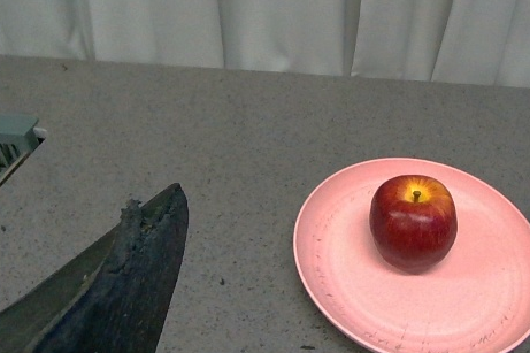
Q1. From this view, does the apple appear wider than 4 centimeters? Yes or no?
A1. Yes

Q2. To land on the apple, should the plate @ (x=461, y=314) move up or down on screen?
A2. Up

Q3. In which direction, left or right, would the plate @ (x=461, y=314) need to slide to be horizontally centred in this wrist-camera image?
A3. Left

